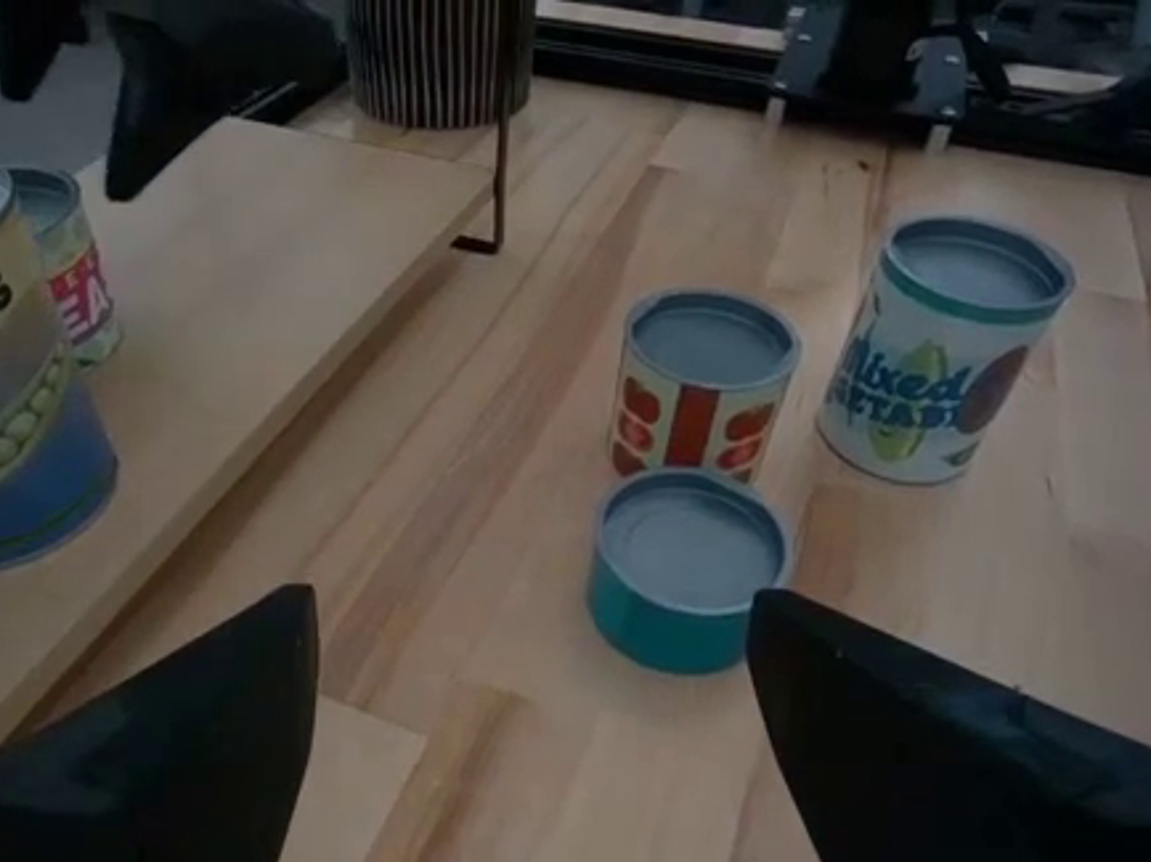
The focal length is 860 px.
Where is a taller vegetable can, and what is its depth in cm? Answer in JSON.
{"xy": [934, 346], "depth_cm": 31.3}
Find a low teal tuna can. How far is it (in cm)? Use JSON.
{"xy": [682, 563], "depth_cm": 29.2}
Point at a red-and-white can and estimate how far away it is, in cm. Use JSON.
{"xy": [706, 385], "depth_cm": 30.3}
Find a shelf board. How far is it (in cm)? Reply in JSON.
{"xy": [282, 240], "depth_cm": 40.1}
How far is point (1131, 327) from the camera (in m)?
0.435
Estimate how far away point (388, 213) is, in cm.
42.4
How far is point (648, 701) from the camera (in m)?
0.282
